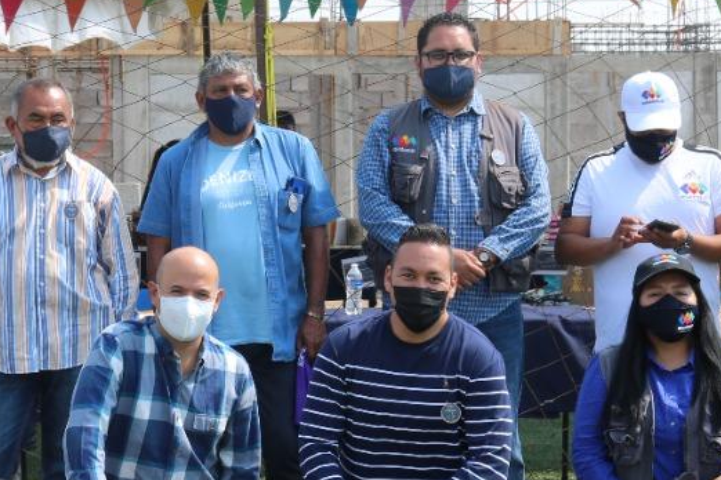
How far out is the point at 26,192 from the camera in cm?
529

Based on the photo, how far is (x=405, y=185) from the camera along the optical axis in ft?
17.8

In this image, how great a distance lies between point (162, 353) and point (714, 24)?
15287 millimetres

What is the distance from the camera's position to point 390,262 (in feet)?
17.7

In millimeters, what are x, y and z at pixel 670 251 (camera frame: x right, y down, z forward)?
(914, 33, 5289)

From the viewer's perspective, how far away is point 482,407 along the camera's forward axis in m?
4.67

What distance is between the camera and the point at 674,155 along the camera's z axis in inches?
215

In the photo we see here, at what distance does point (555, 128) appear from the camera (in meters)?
24.8

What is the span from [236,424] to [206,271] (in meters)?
0.44

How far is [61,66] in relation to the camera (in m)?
21.3

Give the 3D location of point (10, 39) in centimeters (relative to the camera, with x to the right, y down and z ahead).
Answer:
(-264, -151, 1320)

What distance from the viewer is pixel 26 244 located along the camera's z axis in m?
5.24

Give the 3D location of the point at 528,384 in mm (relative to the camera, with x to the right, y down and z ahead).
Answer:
(648, 557, 6939)

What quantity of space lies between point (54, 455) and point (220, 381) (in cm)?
82

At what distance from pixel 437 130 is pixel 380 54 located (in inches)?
498

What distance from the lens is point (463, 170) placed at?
544 centimetres
